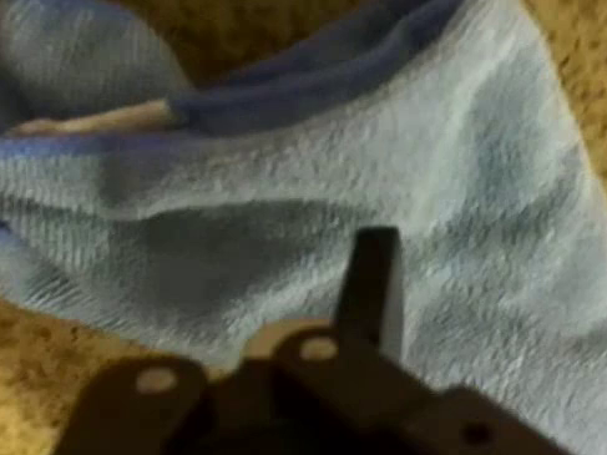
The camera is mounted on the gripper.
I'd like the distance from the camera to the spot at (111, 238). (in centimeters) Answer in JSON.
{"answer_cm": 24.6}
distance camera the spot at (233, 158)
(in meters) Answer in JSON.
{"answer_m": 0.219}
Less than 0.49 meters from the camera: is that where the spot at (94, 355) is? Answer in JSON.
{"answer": true}
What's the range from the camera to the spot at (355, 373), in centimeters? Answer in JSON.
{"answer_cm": 11.2}
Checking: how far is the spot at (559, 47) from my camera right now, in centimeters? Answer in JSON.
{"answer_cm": 24.4}
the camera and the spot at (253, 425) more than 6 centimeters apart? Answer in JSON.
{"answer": true}
